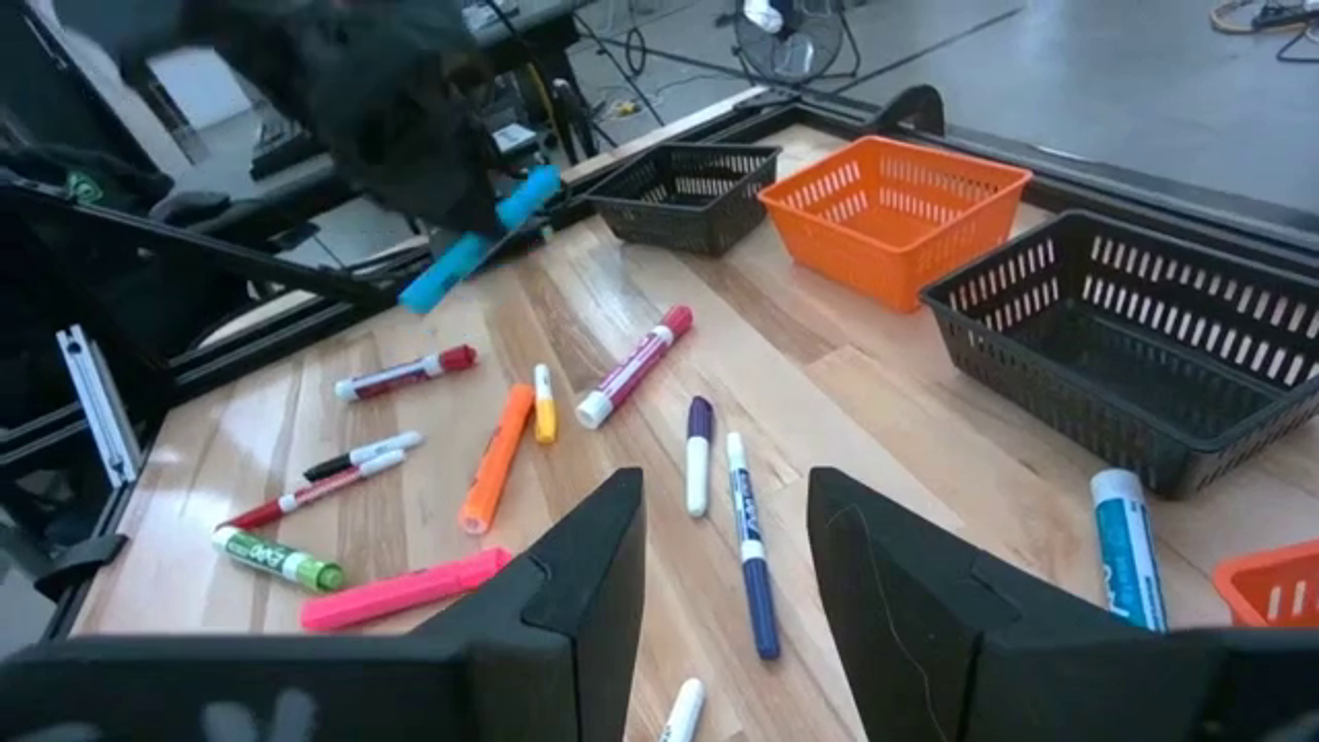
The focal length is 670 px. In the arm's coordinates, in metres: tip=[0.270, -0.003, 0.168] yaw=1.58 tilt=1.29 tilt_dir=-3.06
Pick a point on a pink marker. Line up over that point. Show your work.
Pink marker: pixel (621, 382)
Going straight down, the gripper lands: below the image
Error right in the image: about -0.085 m
Error up in the image: about 0.275 m
Image right, in the arm's axes = (cos(yaw), sin(yaw)) = (cos(1.58), sin(1.58)) = (-0.009, 1.000)
Image up, in the arm's axes = (-sin(yaw), cos(yaw)) = (-1.000, -0.009)
Move = error right * image right + error up * image up = -0.085 * (-0.009, 1.000) + 0.275 * (-1.000, -0.009) = (-0.274, -0.087) m
Target = tip + move = (0.270, -0.003) + (-0.274, -0.087) = (-0.004, -0.090) m
Length of the move = sqrt((-0.274)^2 + (-0.087)^2) = 0.287 m
Already lined up (within 0.02 m)? 0.287 >= 0.02, so no
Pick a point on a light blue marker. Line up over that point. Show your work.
Light blue marker: pixel (1115, 485)
Going straight down, the gripper lands: below the image
Error right in the image: about 0.141 m
Error up in the image: about 0.118 m
Image right, in the arm's axes = (cos(yaw), sin(yaw)) = (cos(1.58), sin(1.58)) = (-0.009, 1.000)
Image up, in the arm's axes = (-sin(yaw), cos(yaw)) = (-1.000, -0.009)
Move = error right * image right + error up * image up = 0.141 * (-0.009, 1.000) + 0.118 * (-1.000, -0.009) = (-0.119, 0.140) m
Target = tip + move = (0.270, -0.003) + (-0.119, 0.140) = (0.151, 0.137) m
Length of the move = sqrt((-0.119)^2 + 0.140^2) = 0.184 m
Already lined up (within 0.02 m)? 0.184 >= 0.02, so no
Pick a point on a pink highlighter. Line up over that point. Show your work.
Pink highlighter: pixel (336, 611)
Going straight down, the gripper lands: below the image
Error right in the image: about -0.238 m
Error up in the image: about 0.131 m
Image right, in the arm's axes = (cos(yaw), sin(yaw)) = (cos(1.58), sin(1.58)) = (-0.009, 1.000)
Image up, in the arm's axes = (-sin(yaw), cos(yaw)) = (-1.000, -0.009)
Move = error right * image right + error up * image up = -0.238 * (-0.009, 1.000) + 0.131 * (-1.000, -0.009) = (-0.129, -0.239) m
Target = tip + move = (0.270, -0.003) + (-0.129, -0.239) = (0.141, -0.242) m
Length of the move = sqrt((-0.129)^2 + (-0.239)^2) = 0.272 m
Already lined up (within 0.02 m)? 0.272 >= 0.02, so no
